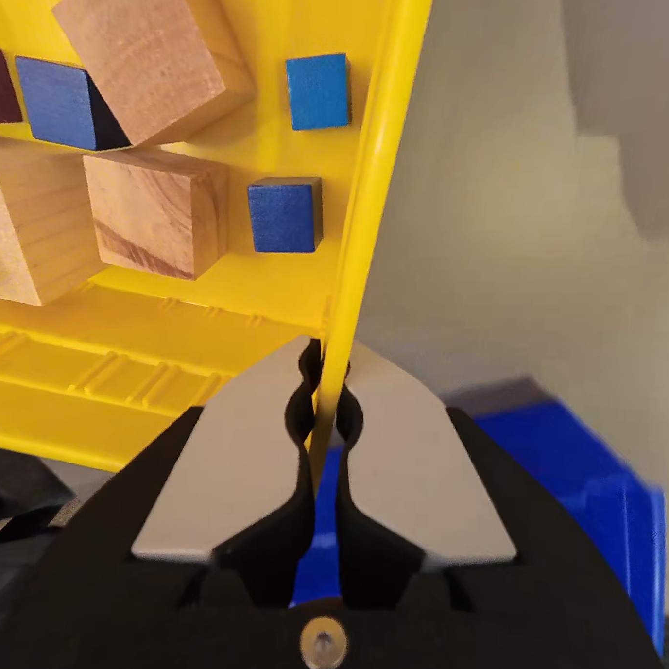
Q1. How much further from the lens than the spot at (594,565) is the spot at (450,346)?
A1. 220mm

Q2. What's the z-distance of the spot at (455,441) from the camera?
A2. 84mm

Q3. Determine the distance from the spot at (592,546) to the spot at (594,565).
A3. 3mm

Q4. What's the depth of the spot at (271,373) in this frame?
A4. 105mm

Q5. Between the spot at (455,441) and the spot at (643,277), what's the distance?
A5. 238mm

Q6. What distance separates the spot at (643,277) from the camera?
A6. 248mm

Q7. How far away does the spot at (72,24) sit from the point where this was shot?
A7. 127mm

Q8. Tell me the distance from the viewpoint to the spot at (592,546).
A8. 62mm

